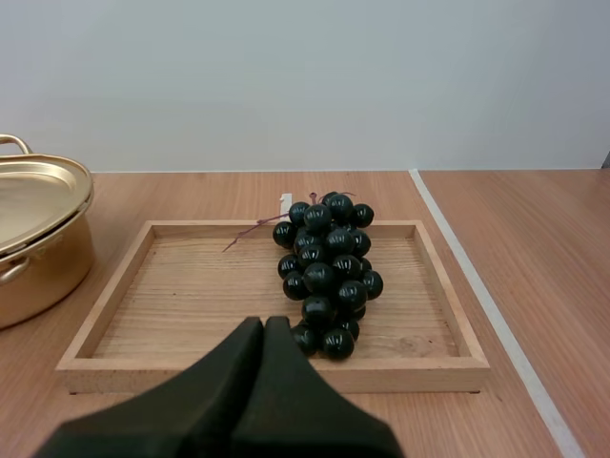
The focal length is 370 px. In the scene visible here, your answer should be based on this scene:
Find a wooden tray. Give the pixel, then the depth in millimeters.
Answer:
(192, 304), 281 millimeters

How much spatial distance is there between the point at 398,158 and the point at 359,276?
266mm

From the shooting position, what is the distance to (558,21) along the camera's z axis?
0.380 metres

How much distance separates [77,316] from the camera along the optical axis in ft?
0.927

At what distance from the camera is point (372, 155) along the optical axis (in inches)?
18.49

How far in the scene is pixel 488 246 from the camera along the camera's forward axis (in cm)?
35.3

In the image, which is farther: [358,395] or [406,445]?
[358,395]

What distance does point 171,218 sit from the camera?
1.287ft

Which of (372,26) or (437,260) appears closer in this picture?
(437,260)

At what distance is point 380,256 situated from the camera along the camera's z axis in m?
0.328

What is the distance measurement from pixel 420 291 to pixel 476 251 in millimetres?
92

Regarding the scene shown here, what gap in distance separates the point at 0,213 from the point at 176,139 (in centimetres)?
22.3

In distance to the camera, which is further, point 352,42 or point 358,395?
point 352,42

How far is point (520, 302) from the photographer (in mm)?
293

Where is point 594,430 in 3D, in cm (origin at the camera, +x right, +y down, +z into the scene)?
(16.5, 11.5, 21.2)

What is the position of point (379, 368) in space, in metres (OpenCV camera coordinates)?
(0.042, 0.081, 0.220)

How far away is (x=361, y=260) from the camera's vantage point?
11.02 inches

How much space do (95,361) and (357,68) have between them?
366 mm
